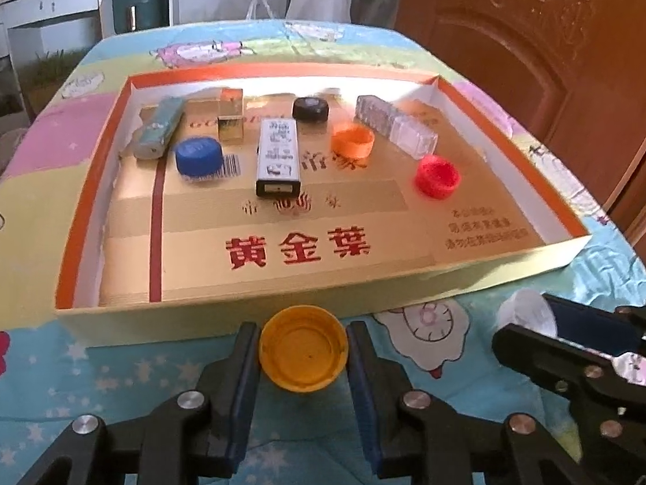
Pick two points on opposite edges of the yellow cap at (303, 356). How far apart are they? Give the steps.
Physical size ≈ 3.0 cm
Endpoints: (303, 304), (303, 393)
Size in pixels = 393 - 304 = 89 px
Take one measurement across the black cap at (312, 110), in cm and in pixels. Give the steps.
Physical size ≈ 2.9 cm
Endpoints: (292, 110), (329, 110)
Size in pixels = 329 - 292 = 37 px
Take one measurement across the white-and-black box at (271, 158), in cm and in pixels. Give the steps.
Physical size ≈ 2.5 cm
Endpoints: (257, 158), (299, 158)
Size in pixels = 299 - 257 = 42 px
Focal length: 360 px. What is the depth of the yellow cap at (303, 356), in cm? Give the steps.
Depth = focal length * physical size / size in pixels = 360 * 3.0 / 89 = 12.1 cm
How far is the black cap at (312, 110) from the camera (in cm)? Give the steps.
Depth = focal length * physical size / size in pixels = 360 * 2.9 / 37 = 28.2 cm
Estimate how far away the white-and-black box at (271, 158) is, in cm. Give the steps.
Depth = focal length * physical size / size in pixels = 360 * 2.5 / 42 = 21.4 cm
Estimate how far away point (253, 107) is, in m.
0.283
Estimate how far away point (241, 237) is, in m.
0.186
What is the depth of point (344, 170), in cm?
22.9
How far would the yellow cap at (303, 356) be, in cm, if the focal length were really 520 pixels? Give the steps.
Depth = focal length * physical size / size in pixels = 520 * 3.0 / 89 = 17.5 cm
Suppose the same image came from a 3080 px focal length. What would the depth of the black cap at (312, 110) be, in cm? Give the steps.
Depth = focal length * physical size / size in pixels = 3080 * 2.9 / 37 = 241.4 cm
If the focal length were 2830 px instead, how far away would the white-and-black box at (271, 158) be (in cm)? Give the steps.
Depth = focal length * physical size / size in pixels = 2830 * 2.5 / 42 = 168.5 cm
